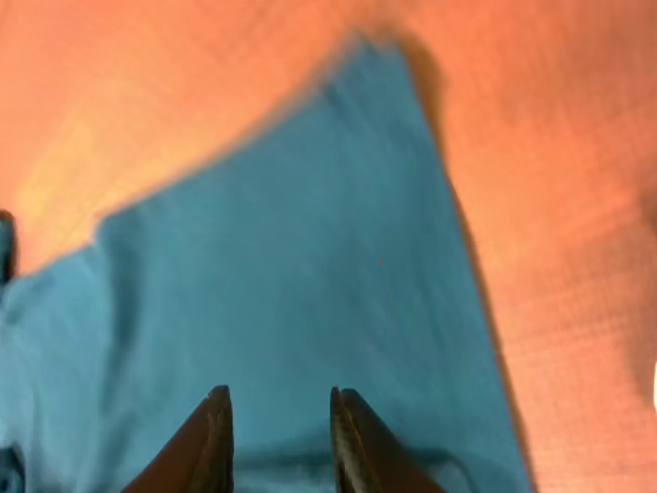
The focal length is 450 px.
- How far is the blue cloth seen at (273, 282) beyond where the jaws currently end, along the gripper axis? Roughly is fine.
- 0.11 metres
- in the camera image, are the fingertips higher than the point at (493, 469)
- Yes
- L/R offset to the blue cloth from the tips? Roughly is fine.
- Left: 0.01 metres
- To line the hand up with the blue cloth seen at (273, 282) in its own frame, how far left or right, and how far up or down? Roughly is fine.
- Left: 0.01 metres, down: 0.03 metres
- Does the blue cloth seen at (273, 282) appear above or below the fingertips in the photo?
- Above
